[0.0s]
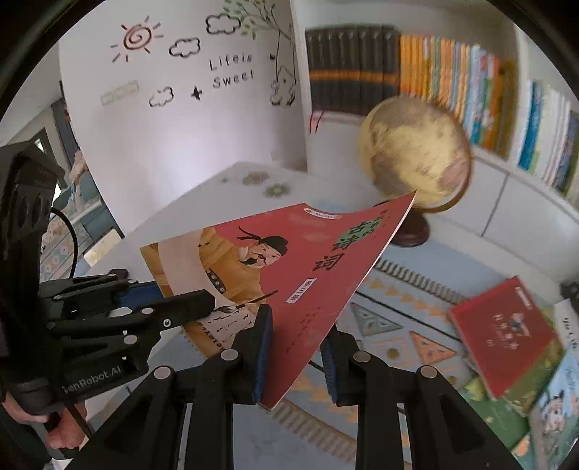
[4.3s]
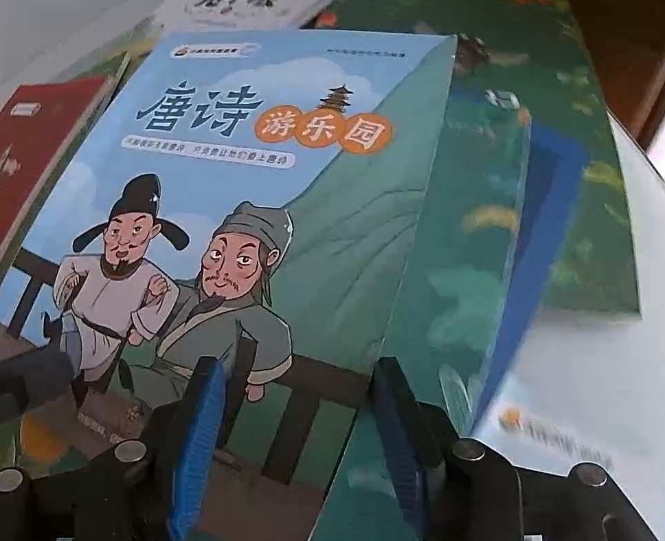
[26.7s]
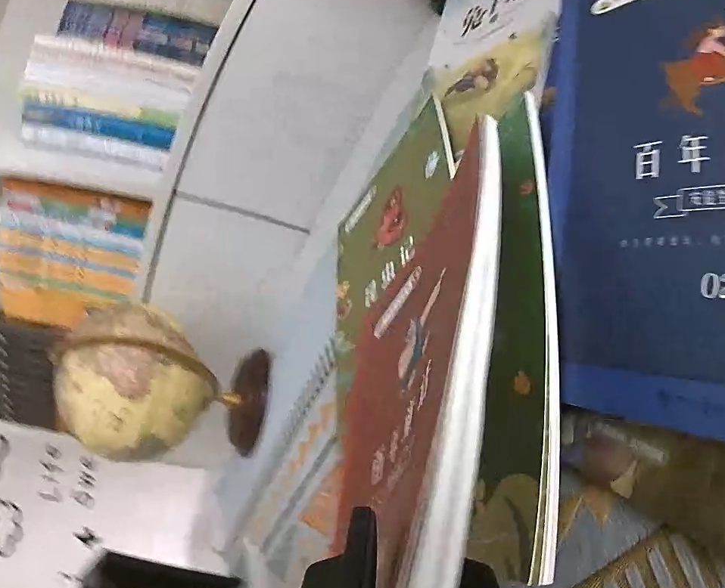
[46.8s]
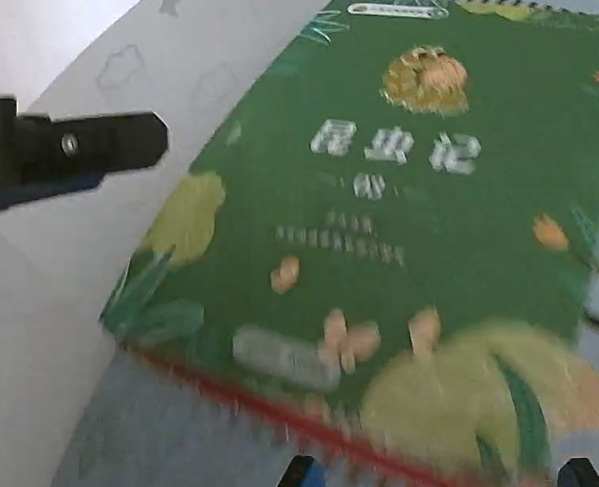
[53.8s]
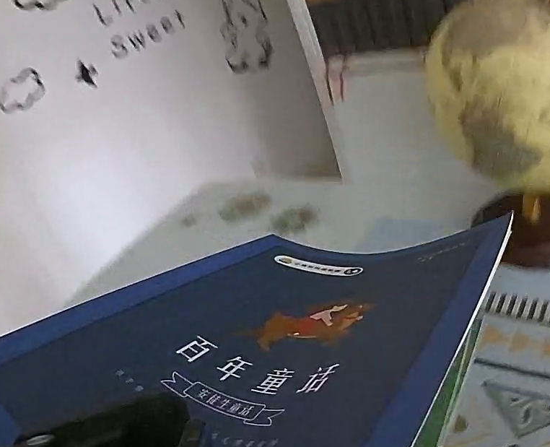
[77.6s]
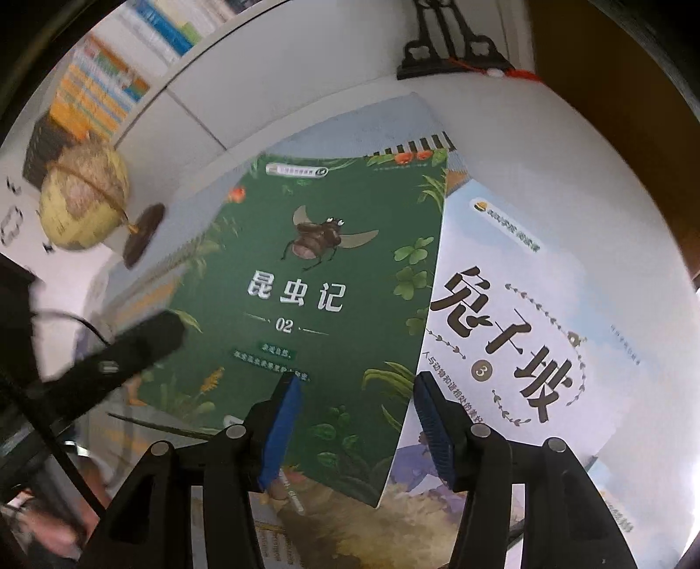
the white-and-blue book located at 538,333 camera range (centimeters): 10.9
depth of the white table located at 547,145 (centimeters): 14.2
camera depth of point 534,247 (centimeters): 12.6
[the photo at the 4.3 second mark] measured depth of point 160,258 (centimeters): 14.8
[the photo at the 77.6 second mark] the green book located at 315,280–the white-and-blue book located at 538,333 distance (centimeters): 12.8
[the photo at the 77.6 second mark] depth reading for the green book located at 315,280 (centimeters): 16.1
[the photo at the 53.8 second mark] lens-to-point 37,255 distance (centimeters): 137.8
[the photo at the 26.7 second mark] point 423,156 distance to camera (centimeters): 31.5
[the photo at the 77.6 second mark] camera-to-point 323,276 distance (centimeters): 16.0
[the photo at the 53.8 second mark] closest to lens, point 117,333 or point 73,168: point 117,333
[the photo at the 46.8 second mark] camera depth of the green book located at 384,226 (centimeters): 16.0
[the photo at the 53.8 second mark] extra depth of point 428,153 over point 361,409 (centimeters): 45.7
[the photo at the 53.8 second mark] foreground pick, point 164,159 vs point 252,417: point 252,417
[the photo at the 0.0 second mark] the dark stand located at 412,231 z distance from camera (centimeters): 38.3
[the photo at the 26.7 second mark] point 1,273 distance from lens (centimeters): 52.5
